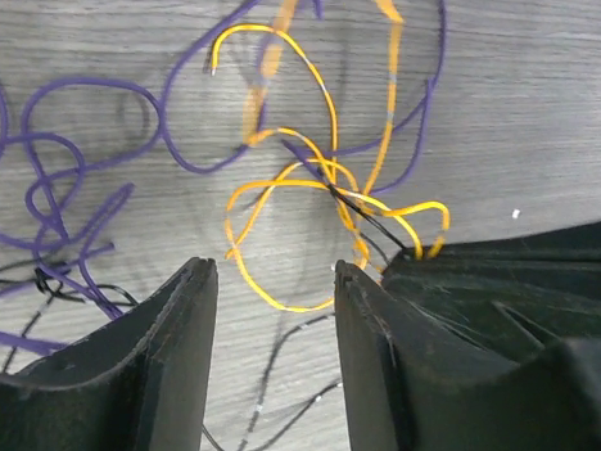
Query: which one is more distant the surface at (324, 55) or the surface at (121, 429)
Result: surface at (324, 55)
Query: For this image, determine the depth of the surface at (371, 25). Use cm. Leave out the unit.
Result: 18.8
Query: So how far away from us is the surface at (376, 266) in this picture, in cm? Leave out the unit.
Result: 23.2
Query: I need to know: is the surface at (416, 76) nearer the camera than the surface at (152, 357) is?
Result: No.
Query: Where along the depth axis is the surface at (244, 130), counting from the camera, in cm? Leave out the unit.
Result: 17.8
